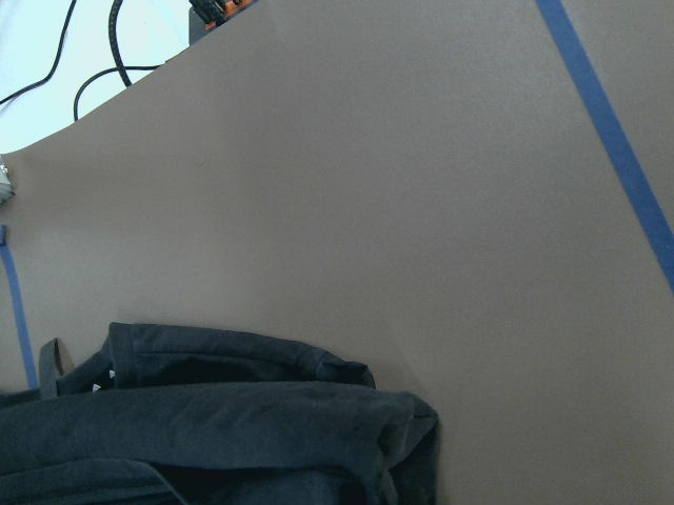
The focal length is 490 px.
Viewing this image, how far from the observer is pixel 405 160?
263 mm

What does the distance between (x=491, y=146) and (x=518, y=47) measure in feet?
0.17

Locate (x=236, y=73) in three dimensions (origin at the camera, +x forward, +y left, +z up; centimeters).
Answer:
(30.8, 6.4, 11.3)

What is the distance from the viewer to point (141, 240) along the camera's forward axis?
1.068ft

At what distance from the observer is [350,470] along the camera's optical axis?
0.696 feet

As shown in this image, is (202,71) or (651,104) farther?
(202,71)

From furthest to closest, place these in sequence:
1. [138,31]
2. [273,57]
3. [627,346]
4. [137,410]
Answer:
[138,31], [273,57], [137,410], [627,346]

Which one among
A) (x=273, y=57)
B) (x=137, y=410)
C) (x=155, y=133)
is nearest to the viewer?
(x=137, y=410)

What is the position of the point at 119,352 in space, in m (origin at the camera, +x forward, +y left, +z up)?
(0.308, 0.138, -0.065)

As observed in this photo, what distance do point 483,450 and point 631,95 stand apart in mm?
182

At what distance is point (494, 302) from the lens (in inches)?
9.44

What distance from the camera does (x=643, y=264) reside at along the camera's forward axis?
0.713ft

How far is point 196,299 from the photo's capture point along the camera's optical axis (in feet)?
1.00

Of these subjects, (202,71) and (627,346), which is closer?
(627,346)

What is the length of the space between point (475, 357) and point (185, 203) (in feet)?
0.66

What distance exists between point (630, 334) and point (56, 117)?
0.56m

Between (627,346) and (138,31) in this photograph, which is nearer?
(627,346)

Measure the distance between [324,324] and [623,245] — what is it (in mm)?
153

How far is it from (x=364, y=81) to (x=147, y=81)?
159mm

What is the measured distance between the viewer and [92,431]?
25.2 centimetres

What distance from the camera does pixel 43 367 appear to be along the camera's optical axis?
34.4 centimetres

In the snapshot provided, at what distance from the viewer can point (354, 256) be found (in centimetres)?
26.9

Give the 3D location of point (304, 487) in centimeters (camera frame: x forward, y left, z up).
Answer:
(21.9, 1.5, -10.7)
